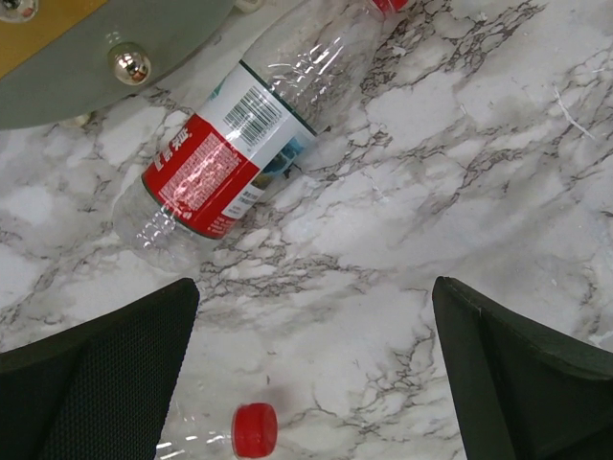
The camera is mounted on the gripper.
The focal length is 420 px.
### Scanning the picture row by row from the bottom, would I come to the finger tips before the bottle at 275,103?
Yes.

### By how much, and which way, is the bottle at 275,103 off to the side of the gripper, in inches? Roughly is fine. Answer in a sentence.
I need to move sideways to line up with the bottle at 275,103, and the move is 1 in to the left.

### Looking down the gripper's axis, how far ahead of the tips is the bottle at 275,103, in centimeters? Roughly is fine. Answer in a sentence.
The bottle at 275,103 lies ahead of the gripper tips, along the gripper axis, by 12 cm.

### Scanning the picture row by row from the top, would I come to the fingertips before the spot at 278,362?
Yes.

